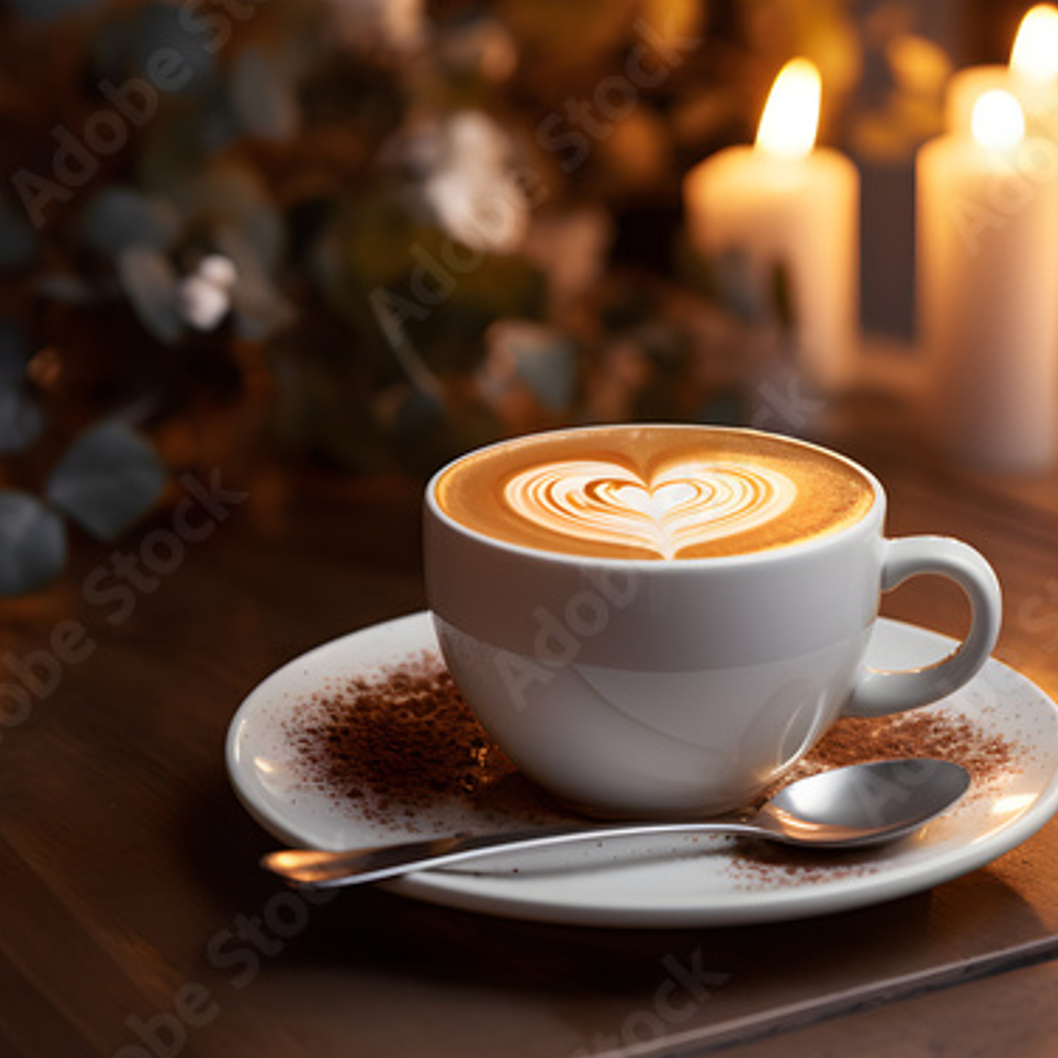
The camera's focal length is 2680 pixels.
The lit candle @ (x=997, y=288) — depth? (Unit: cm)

approximately 81.0 cm

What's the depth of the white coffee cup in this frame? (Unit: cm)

approximately 49.2 cm

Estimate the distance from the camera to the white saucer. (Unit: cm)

approximately 49.5 cm

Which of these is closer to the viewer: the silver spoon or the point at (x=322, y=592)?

the silver spoon

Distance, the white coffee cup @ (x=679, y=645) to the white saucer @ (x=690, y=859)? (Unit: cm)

approximately 4.0 cm

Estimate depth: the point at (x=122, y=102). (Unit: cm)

approximately 73.7 cm

